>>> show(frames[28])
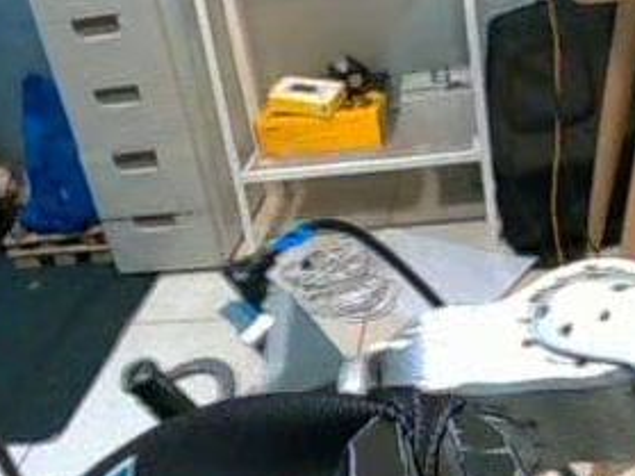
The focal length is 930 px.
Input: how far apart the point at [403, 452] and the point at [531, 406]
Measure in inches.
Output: distance from the point at [403, 452] to the point at [531, 406] is roughly 7.5 inches
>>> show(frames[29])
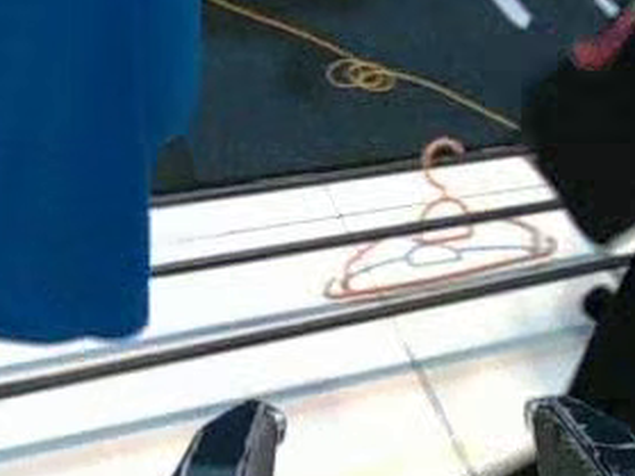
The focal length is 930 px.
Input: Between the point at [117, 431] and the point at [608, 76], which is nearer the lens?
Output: Of the point at [608, 76] and the point at [117, 431], nearest the camera position is the point at [608, 76].
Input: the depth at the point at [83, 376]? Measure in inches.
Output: The distance from the camera to the point at [83, 376] is 35.5 inches.
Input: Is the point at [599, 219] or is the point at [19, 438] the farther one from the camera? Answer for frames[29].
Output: Comparing the point at [599, 219] with the point at [19, 438], the object at greater depth is the point at [19, 438].
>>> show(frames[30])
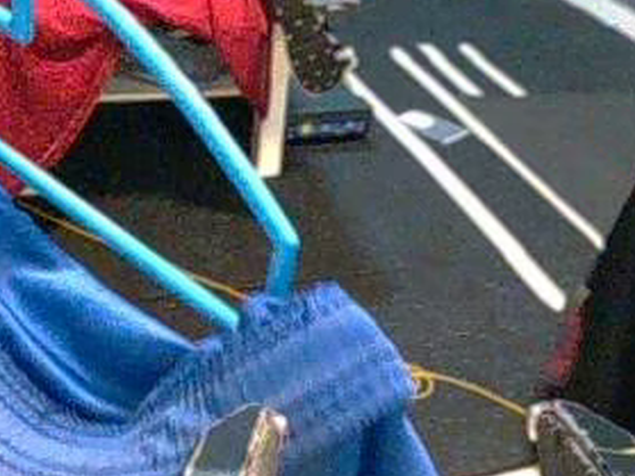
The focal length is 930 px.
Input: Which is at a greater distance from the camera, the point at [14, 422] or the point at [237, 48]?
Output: Ranking the point at [14, 422] and the point at [237, 48] by depth, the farther comes out as the point at [237, 48].
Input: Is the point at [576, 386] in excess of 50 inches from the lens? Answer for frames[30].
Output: nope
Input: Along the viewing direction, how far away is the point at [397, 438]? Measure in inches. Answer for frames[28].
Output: In camera coordinates, the point at [397, 438] has a depth of 3.9 inches.
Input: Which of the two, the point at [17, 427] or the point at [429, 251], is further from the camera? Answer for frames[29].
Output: Comparing how far the point at [17, 427] and the point at [429, 251] are from the camera, the farther is the point at [429, 251].
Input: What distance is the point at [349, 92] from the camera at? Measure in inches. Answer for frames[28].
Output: The range from the camera to the point at [349, 92] is 73.8 inches.
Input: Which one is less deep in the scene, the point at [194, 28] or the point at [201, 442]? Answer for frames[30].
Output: Of the point at [194, 28] and the point at [201, 442], nearest the camera position is the point at [201, 442].
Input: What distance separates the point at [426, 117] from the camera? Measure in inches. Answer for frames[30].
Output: The camera sees the point at [426, 117] at a depth of 80.8 inches.
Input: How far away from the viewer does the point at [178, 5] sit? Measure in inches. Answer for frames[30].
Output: The image puts the point at [178, 5] at a depth of 52.4 inches.
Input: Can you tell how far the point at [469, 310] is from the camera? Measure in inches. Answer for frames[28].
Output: Along the camera's viewing axis, the point at [469, 310] is 12.4 inches out.
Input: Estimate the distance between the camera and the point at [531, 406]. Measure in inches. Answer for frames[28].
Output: Relative to the camera, the point at [531, 406] sits at a depth of 10.9 inches.
